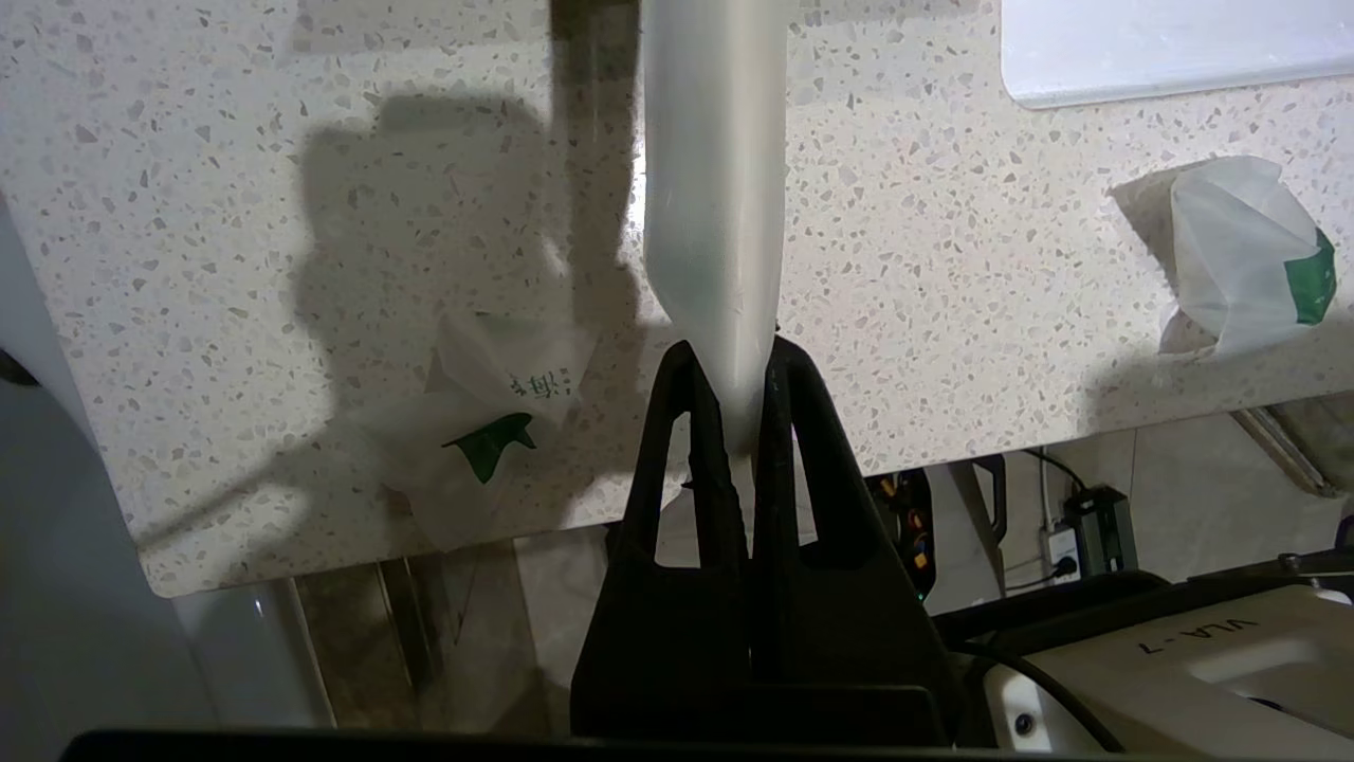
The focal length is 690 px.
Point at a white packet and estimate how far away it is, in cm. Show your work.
Location: (453, 437)
Edges: (402, 491), (557, 325)
Span in pixels = √((557 - 402)² + (491 - 325)²) = 227 px
True span ≈ 7.4 cm
Depth = focal length · true span / span in pixels = 690 · 7.4 / 227 = 22.5 cm
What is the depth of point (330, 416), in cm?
23.5
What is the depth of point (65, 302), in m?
0.213
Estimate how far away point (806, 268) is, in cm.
24.6
